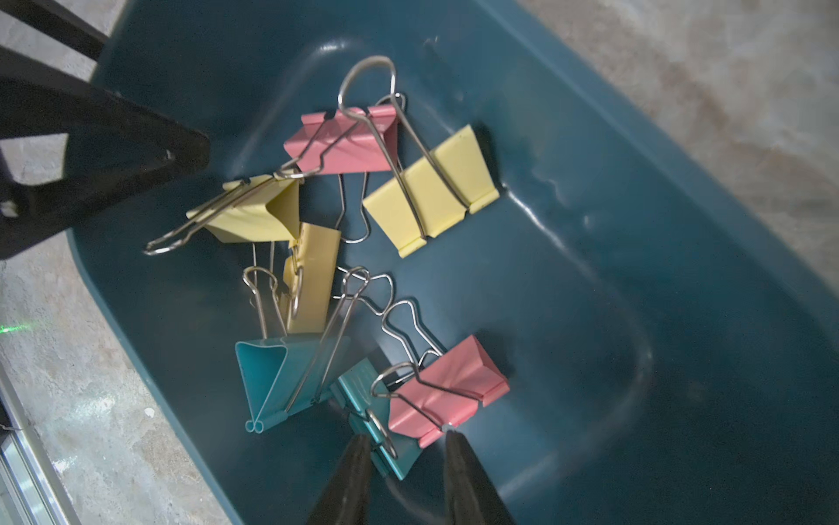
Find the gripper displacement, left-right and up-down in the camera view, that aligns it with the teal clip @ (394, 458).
6 mm left, then 41 mm down
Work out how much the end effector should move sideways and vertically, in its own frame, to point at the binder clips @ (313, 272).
47 mm left, then 25 mm up
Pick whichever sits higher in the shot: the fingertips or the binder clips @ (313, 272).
the binder clips @ (313, 272)
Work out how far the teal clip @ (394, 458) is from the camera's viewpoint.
135 mm
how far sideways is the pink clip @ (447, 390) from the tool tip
16 mm right
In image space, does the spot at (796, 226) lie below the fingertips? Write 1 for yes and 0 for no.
0
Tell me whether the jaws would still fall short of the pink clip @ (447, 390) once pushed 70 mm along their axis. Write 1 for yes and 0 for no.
0
